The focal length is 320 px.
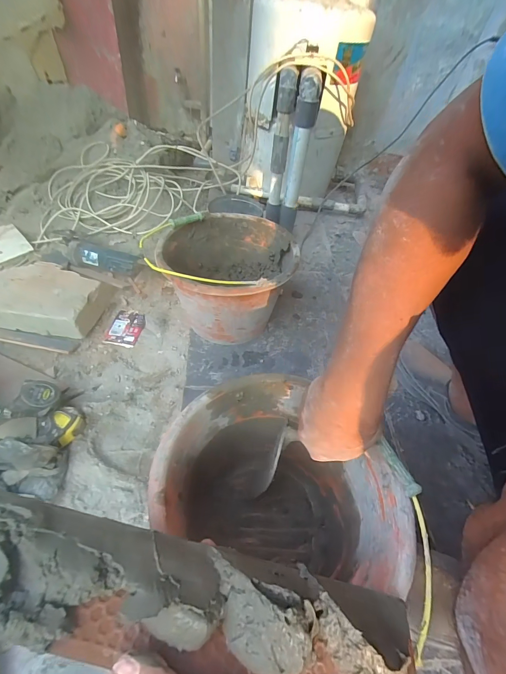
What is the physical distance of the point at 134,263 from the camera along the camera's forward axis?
91.0 centimetres

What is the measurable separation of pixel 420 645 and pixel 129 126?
1.663m

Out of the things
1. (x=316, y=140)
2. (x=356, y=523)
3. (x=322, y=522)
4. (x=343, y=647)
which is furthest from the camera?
(x=316, y=140)

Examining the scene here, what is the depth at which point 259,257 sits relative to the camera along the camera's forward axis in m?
0.808

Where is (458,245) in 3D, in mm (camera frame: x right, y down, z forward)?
(159, -71, 250)

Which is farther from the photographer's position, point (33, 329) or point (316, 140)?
point (316, 140)

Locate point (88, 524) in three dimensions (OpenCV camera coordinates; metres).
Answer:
(-0.134, 0.154, 0.264)

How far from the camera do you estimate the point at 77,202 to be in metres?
1.218

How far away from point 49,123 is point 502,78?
1.736 metres

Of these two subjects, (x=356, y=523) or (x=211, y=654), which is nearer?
(x=211, y=654)

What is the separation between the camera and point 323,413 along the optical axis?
293mm

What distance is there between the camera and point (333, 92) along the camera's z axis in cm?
92.8

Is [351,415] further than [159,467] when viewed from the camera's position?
No

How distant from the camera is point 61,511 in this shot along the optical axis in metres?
0.268

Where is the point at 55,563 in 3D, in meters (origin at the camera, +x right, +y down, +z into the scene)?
(-0.140, 0.161, 0.229)

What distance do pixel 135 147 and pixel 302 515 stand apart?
1441mm

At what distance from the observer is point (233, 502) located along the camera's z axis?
1.646 feet

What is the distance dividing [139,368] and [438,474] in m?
0.637

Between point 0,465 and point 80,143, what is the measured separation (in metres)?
1.372

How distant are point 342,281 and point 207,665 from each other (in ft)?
2.743

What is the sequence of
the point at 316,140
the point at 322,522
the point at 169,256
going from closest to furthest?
the point at 322,522 < the point at 169,256 < the point at 316,140

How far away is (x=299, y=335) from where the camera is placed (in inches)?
30.08

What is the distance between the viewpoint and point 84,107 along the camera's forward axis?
135.2 cm
